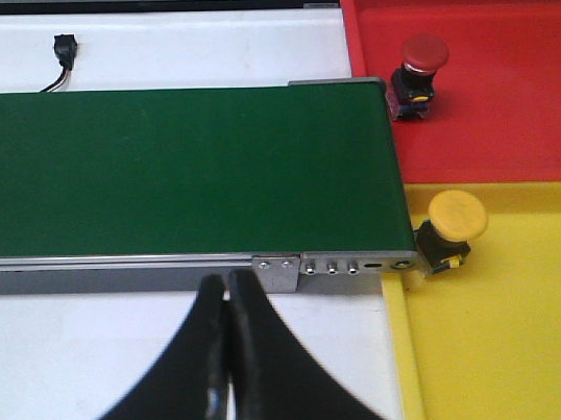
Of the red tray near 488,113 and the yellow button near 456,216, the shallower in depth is the yellow button.
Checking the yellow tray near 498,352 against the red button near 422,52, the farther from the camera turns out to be the red button.
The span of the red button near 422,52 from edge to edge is 3.6 cm.
